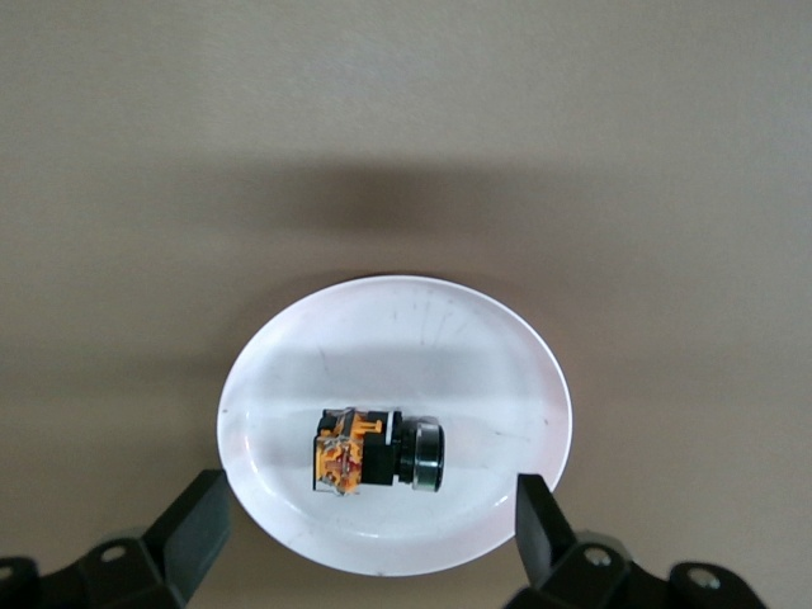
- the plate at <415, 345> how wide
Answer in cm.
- I'd put it at 18.5 centimetres.
